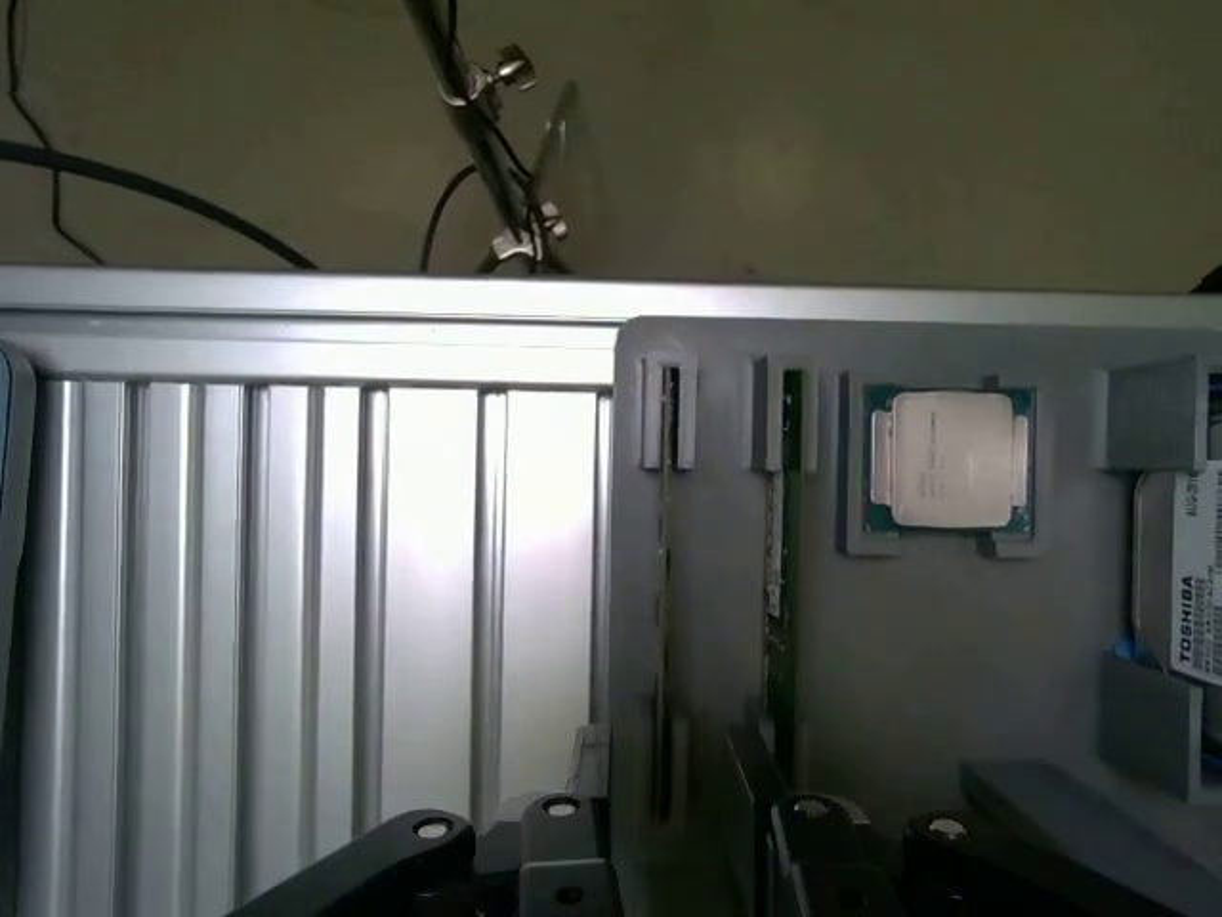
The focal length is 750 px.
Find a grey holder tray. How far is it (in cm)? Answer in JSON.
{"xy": [919, 669], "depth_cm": 24.5}
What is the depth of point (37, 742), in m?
0.248
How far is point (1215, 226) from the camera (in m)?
1.127
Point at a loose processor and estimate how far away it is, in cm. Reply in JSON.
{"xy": [948, 459], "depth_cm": 23.1}
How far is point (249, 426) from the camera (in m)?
0.252
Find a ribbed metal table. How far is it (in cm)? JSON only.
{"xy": [306, 610], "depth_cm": 25.3}
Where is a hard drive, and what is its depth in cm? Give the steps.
Location: (1186, 593)
Edges: (1177, 472), (1177, 673)
Size in the image = 673 - 472 = 201 px
True size ≈ 5.9 cm
Depth = focal length · true size / size in the image = 750 · 5.9 / 201 = 22.0 cm
